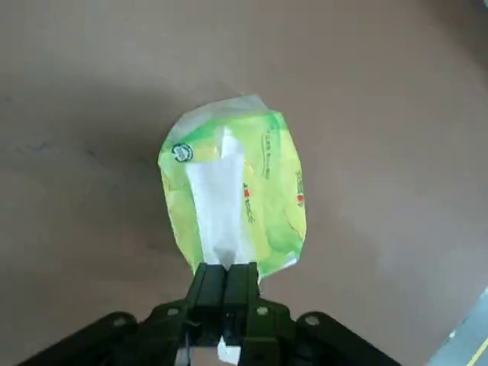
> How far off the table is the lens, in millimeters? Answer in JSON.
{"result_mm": 251}
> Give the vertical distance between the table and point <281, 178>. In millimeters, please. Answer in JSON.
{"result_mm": 40}
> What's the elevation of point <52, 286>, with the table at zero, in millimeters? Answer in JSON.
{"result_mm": 0}
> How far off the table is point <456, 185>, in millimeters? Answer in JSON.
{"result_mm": 0}
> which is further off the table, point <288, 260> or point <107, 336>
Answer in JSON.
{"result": "point <107, 336>"}
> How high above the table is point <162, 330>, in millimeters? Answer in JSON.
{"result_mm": 174}
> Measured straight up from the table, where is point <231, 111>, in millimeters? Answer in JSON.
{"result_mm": 35}
